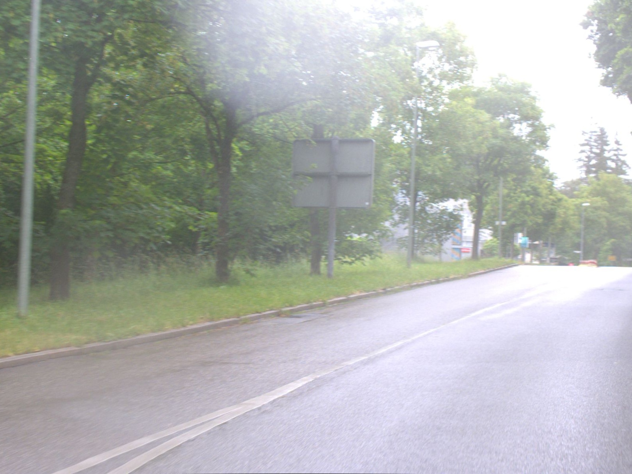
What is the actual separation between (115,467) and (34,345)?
7645mm

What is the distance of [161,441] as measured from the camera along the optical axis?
9.51 metres

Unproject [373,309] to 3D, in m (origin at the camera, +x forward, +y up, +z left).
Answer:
(28.28, -1.51, -1.20)

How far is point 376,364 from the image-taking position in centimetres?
1594

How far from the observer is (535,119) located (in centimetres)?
7388

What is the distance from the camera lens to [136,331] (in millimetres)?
18855

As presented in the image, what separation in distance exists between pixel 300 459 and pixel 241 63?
19019 mm

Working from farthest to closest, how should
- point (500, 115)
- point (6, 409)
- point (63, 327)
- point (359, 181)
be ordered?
point (500, 115) > point (359, 181) > point (63, 327) > point (6, 409)

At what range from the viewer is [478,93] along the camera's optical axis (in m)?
67.4

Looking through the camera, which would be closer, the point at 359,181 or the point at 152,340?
the point at 152,340

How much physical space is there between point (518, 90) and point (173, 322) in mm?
57427

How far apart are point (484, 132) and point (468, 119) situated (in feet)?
3.46

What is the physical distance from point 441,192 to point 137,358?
153 feet

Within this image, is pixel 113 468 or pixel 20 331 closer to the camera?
pixel 113 468

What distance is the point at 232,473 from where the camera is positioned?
8400mm

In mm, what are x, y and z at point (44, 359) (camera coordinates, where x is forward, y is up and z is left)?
(15434, -1391, 3107)

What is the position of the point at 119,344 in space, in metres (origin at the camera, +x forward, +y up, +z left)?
(17.65, -1.40, 2.57)

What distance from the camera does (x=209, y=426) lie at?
1027 cm

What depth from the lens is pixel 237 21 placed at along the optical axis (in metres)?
27.0

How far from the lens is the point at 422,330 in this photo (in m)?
21.8

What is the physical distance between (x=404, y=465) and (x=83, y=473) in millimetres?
2027

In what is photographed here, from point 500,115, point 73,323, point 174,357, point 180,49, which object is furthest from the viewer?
point 500,115

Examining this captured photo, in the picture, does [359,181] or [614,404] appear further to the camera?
[359,181]
